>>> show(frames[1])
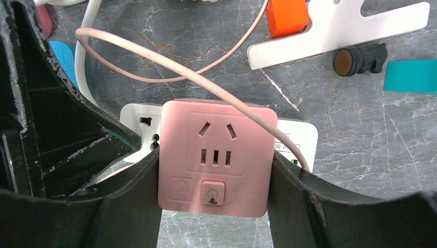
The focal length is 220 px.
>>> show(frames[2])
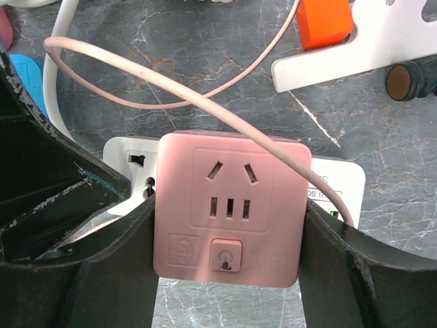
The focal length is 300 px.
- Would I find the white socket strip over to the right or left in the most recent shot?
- Right
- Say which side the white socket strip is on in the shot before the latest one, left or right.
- Right
